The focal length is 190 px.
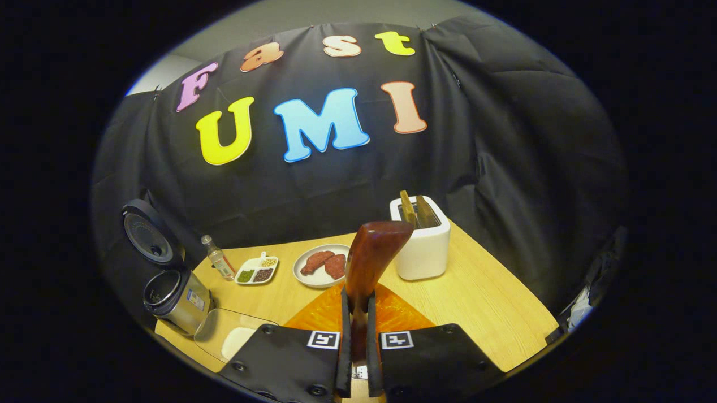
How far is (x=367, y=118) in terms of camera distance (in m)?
0.74

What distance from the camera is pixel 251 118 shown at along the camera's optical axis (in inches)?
25.10

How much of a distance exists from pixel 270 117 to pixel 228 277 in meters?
0.76

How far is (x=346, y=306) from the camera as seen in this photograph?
0.10 metres

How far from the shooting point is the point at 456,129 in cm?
75.5

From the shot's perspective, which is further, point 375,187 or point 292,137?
point 375,187

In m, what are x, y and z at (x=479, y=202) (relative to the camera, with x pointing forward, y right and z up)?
(0.772, 0.608, 0.001)

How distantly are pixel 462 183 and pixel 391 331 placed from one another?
944 millimetres

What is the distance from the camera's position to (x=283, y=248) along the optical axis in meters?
0.69

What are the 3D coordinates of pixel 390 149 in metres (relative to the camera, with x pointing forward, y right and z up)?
(0.790, 0.145, 0.269)

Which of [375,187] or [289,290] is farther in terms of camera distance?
[375,187]

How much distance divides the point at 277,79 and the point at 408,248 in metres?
0.96

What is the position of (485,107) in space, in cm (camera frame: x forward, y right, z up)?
(57.3, 58.9, 50.6)

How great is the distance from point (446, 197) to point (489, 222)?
28.6 cm

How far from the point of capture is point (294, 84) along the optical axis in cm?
64.0

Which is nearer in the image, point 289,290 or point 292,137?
point 289,290

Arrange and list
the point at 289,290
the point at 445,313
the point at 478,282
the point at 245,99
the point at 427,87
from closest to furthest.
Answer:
the point at 445,313
the point at 478,282
the point at 289,290
the point at 245,99
the point at 427,87

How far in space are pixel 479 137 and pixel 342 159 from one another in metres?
0.69

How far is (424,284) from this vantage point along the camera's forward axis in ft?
1.21

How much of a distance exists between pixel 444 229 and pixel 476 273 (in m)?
0.18

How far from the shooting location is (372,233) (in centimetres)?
9.0

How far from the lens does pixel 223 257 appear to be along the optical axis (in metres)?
0.47

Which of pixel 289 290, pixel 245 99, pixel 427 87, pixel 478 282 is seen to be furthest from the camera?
pixel 427 87
